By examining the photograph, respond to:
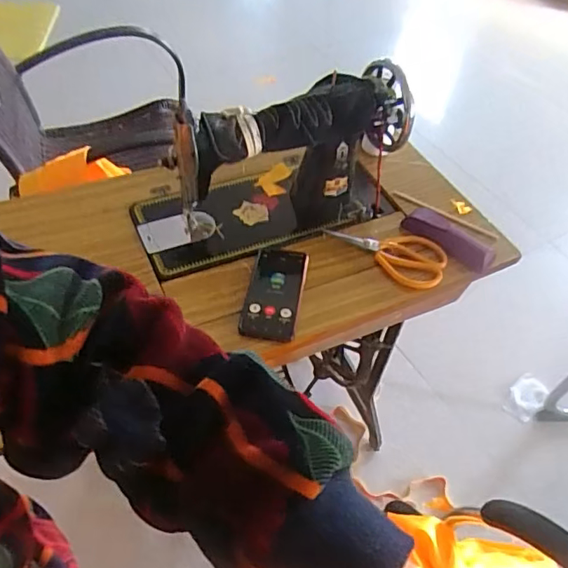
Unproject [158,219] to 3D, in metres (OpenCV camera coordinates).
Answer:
(-0.197, -0.101, 0.840)

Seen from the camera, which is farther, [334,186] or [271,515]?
[334,186]

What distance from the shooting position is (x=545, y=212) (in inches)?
78.82

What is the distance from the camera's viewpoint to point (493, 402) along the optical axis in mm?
1445

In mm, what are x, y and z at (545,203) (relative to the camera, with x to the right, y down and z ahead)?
(1002, -310, 2028)

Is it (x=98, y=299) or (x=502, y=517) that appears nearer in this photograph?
(x=98, y=299)

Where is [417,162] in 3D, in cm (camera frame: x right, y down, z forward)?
(24.3, -22.1, 96.6)

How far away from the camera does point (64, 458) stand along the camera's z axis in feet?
0.934

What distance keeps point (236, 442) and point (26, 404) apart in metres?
0.104

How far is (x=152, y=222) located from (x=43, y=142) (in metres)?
0.853

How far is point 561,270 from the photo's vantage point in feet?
6.034

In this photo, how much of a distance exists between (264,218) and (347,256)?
0.490ft

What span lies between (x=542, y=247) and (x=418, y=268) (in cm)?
132.4

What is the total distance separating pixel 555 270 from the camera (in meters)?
1.827

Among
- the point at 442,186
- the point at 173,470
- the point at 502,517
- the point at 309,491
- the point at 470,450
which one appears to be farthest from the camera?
the point at 470,450

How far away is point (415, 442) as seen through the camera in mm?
1414

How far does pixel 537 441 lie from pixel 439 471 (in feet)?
0.857

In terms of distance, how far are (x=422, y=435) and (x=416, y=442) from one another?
0.080 ft

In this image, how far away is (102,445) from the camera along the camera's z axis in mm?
267

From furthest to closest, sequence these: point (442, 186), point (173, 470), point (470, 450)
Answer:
point (470, 450), point (442, 186), point (173, 470)

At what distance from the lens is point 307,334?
28.21 inches

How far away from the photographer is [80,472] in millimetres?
1251

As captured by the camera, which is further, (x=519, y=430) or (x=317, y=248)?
(x=519, y=430)
